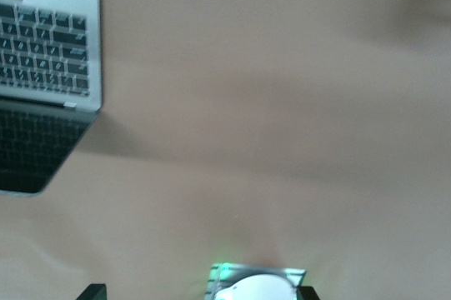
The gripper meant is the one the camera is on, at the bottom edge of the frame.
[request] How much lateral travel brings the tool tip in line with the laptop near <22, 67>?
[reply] Left 25 cm.
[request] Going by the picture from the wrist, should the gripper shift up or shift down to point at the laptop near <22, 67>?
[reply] Up.
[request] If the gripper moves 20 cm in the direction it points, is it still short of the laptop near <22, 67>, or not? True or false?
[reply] True.
